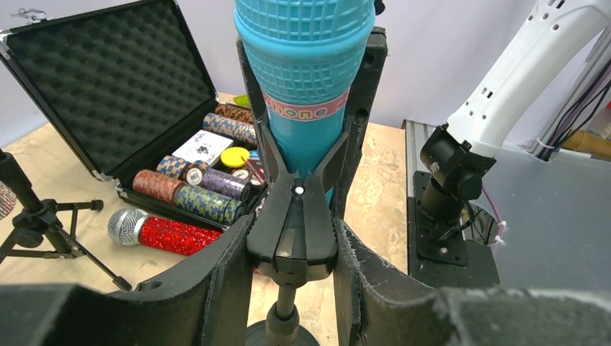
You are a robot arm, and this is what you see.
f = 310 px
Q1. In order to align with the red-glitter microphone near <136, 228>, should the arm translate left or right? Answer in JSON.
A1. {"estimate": "left"}

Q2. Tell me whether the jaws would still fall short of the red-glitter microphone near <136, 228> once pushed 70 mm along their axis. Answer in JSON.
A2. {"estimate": true}

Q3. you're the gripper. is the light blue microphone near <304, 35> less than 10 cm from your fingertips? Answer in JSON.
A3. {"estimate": true}

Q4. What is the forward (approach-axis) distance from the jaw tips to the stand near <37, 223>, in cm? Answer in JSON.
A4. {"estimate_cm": 9.8}

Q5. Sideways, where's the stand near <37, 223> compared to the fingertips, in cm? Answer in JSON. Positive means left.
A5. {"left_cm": 28.0}

